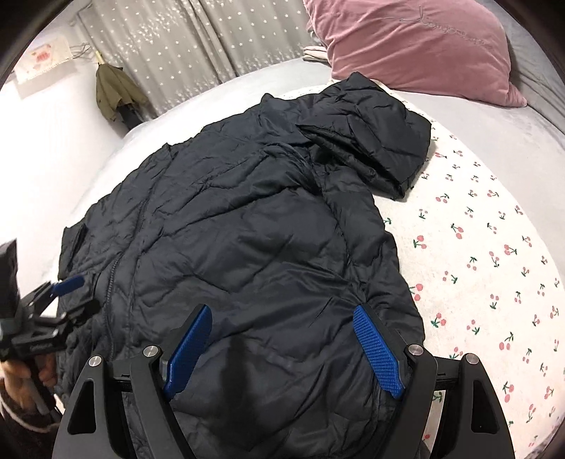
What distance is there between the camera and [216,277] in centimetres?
17.0

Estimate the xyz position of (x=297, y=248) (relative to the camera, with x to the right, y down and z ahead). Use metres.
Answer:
(0.010, 0.002, 0.162)

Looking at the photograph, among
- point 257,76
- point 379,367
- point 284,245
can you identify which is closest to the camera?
point 379,367

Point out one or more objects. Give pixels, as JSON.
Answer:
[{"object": "cherry-print sheet", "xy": [476, 247]}, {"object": "starred curtain", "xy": [183, 46]}, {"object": "pink pillow", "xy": [416, 46]}]

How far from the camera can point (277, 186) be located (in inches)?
7.47

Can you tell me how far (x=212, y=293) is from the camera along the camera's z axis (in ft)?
0.548

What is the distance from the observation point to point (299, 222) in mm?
169

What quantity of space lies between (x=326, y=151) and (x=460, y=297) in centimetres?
18.6

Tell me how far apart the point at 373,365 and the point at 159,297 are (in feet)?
0.608

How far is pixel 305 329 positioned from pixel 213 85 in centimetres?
254.4

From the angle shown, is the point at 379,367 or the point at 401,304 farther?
the point at 401,304

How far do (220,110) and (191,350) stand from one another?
780mm

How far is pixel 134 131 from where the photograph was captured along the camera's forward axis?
124.6 cm

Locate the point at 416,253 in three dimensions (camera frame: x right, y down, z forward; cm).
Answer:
(11.6, 0.6, 16.8)

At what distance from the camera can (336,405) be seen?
102mm

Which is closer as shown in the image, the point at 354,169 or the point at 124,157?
the point at 354,169

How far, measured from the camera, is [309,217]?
0.560 ft

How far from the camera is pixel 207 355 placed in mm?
137
